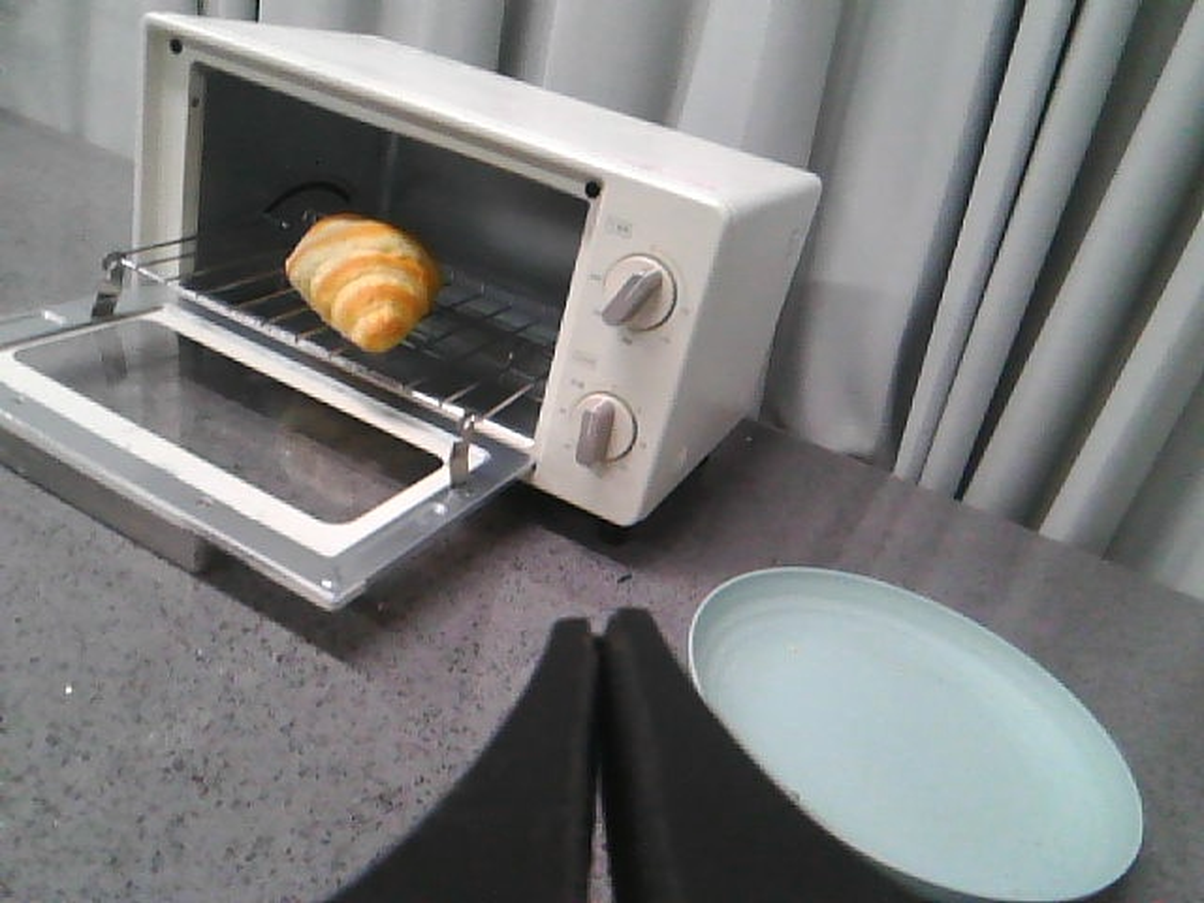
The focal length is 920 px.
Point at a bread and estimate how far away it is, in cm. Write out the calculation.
Location: (367, 277)
Opposite edges: (322, 321), (406, 231)
Apparent size = √((406 − 322)² + (321 − 231)²) = 123 px
Actual size ≈ 7.2 cm
Depth = focal length × actual size ÷ apparent size = 920 × 7.2 ÷ 123 = 53.9 cm
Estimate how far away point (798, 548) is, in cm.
57.1
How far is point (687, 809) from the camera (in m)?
0.071
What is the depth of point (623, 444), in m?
0.469
